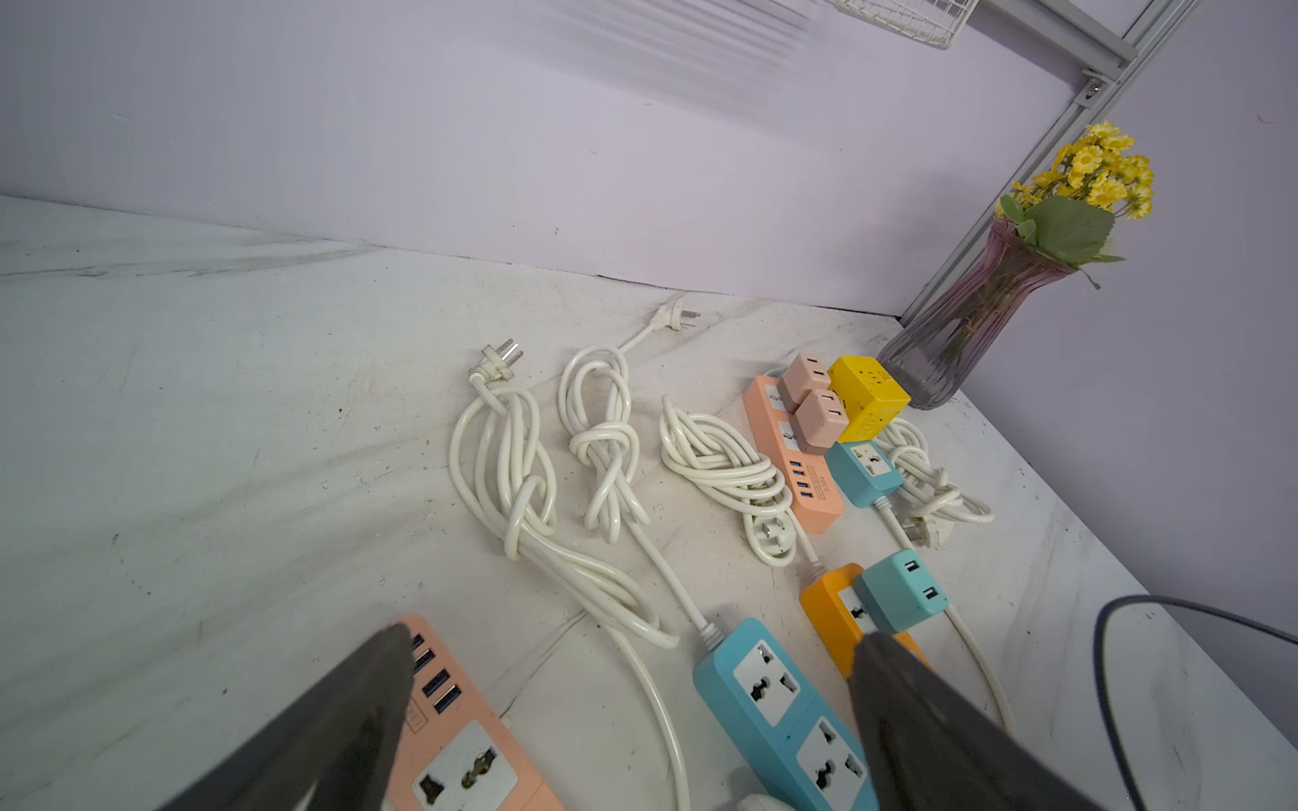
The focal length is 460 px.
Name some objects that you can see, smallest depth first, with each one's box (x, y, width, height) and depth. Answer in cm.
1. orange power strip: [387, 615, 177, 196]; 21.1 cm
2. blue power strip: [694, 618, 185, 193]; 26.0 cm
3. yellow cube socket: [800, 564, 129, 115]; 33.4 cm
4. orange power strip: [744, 376, 100, 157]; 39.5 cm
5. pink plug adapter: [792, 390, 57, 66]; 41.1 cm
6. yellow flower bouquet: [996, 122, 158, 145]; 42.6 cm
7. yellow cube socket: [830, 356, 81, 87]; 43.1 cm
8. blue power strip: [825, 441, 78, 67]; 44.2 cm
9. pink plug adapter: [777, 353, 53, 59]; 45.0 cm
10. purple glass vase: [878, 218, 199, 192]; 59.6 cm

